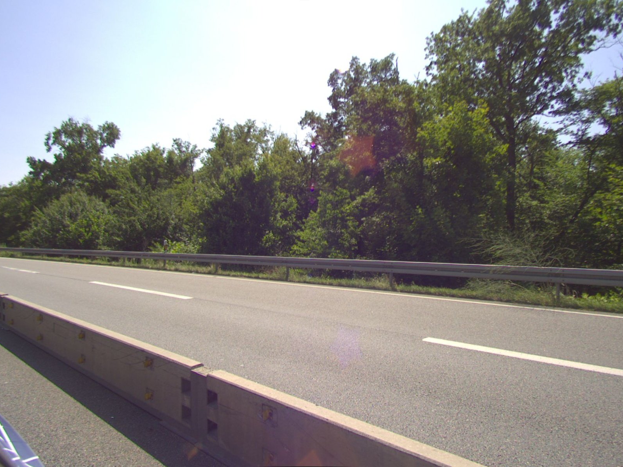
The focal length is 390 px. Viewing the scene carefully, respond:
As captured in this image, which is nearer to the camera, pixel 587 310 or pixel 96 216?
pixel 587 310

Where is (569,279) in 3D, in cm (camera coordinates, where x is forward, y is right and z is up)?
(812, 536, -93)

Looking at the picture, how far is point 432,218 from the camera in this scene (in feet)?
50.3

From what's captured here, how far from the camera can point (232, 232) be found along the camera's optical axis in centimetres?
2002

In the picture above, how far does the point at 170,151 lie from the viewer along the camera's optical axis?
43778 millimetres

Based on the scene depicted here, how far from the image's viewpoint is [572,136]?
24.6m

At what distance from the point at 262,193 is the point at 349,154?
5.63 meters

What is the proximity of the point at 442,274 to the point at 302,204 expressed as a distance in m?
22.7

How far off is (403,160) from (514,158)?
27.5ft

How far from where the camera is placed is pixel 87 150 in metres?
58.1

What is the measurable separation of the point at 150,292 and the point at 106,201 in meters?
39.0

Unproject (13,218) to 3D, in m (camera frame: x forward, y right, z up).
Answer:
(62.66, -48.58, 2.30)

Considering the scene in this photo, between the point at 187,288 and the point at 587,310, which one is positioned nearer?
the point at 587,310

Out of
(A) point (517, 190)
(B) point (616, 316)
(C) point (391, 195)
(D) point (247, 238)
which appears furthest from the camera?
(A) point (517, 190)

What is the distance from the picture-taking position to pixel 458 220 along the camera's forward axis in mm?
14639

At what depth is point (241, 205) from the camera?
2053 cm

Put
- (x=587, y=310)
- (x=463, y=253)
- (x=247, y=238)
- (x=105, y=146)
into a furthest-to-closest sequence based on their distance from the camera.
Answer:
(x=105, y=146)
(x=247, y=238)
(x=463, y=253)
(x=587, y=310)

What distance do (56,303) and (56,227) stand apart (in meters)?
27.8

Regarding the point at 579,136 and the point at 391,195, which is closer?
the point at 391,195

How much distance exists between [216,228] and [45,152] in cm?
4849

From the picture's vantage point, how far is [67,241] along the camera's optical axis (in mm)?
31102

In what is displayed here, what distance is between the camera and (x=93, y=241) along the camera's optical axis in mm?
31388

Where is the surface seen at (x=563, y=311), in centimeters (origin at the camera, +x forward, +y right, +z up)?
(744, 479, -145)
